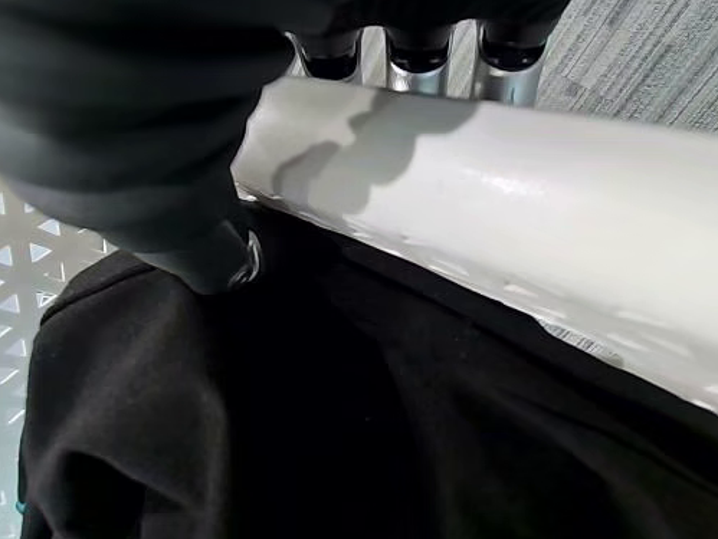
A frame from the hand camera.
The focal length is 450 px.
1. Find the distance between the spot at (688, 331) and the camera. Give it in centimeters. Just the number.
8.0
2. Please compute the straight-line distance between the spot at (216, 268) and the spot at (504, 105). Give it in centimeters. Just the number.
7.7
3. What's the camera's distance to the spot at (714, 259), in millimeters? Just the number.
75
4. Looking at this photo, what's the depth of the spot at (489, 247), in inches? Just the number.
3.9
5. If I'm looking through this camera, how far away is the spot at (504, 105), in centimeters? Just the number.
10.1
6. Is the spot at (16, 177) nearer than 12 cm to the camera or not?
yes
